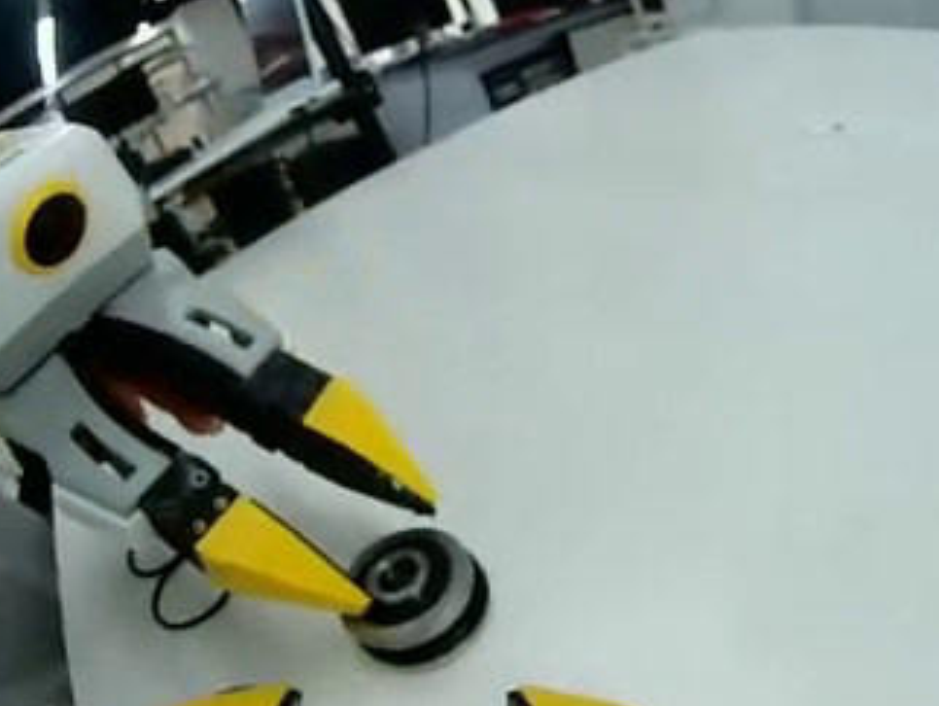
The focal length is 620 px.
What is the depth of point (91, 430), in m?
0.168
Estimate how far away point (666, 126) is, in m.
0.475
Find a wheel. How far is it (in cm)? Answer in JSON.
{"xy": [427, 584], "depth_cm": 16.4}
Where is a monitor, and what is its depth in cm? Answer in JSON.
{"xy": [392, 10], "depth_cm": 240.1}
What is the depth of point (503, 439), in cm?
23.5
